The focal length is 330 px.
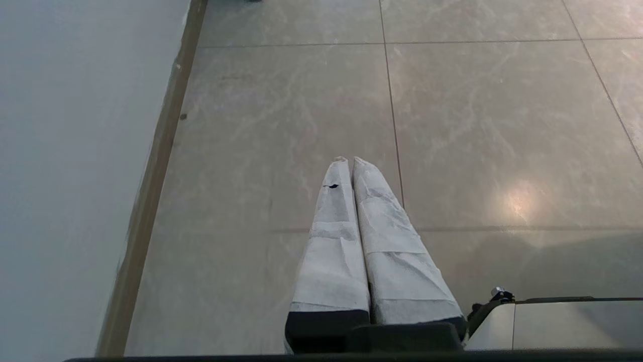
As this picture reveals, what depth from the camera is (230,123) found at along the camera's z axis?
0.91 m

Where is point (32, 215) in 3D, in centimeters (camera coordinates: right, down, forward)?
(-42.6, 4.3, 48.0)

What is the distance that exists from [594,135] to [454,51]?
44.9cm

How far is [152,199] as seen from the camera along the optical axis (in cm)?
78.5

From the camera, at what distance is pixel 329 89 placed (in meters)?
0.96

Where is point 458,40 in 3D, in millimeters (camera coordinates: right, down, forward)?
(438, -463, 1034)

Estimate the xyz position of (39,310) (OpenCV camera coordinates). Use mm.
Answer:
(-423, 187, 490)

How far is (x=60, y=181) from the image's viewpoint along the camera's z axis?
1.739ft

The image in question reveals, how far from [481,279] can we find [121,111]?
2.799ft

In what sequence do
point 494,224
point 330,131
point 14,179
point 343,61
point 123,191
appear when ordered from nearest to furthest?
point 14,179
point 123,191
point 494,224
point 330,131
point 343,61

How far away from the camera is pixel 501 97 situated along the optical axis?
3.051ft

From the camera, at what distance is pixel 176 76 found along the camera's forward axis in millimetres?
913

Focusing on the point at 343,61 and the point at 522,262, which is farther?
the point at 343,61

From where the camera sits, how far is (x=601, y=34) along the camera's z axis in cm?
102.6

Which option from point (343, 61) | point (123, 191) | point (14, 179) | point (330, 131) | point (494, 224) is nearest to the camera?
point (14, 179)

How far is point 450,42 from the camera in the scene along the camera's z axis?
3.381 feet

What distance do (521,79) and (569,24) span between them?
31.8 centimetres

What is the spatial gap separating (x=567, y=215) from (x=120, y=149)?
1.02m

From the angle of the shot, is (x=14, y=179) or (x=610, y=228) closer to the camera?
(x=14, y=179)

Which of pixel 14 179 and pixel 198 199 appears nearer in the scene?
pixel 14 179

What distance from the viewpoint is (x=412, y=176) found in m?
0.83

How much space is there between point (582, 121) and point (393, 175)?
1.824ft

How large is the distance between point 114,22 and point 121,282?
53.5 centimetres
